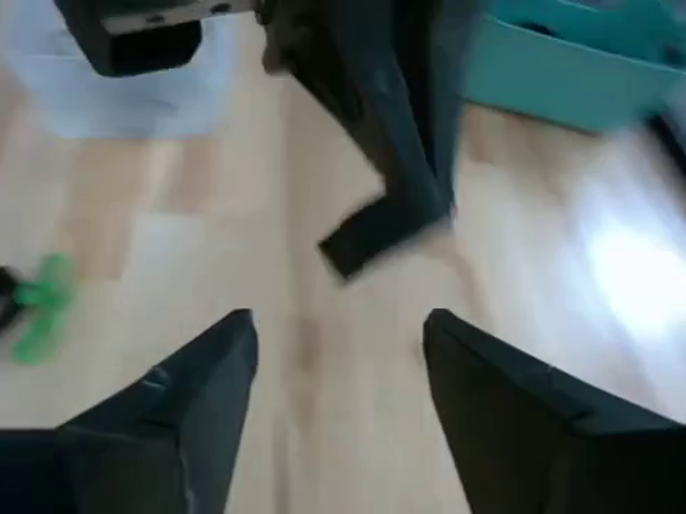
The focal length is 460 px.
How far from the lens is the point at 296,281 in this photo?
27.4cm

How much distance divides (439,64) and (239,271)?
170 mm

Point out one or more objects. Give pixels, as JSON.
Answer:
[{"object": "green rubber band", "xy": [40, 326]}]

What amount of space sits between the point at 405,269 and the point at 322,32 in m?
0.191

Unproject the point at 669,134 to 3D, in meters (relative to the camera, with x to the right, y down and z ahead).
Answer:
(0.297, -0.112, 0.447)

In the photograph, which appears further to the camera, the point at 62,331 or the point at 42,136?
the point at 42,136

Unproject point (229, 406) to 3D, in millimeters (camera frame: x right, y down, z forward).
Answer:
(-20, 26, 80)

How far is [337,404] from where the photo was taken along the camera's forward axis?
0.788ft

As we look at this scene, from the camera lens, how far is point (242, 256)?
0.274 metres

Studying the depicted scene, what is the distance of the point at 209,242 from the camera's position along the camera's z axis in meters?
0.273

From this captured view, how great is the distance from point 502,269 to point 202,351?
27.4 cm

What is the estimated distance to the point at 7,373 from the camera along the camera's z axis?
205 millimetres

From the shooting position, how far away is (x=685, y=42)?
1.344 feet

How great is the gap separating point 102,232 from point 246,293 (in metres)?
0.091

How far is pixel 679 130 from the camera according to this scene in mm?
442

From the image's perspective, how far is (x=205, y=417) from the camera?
0.215ft

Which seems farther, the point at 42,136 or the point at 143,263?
the point at 42,136
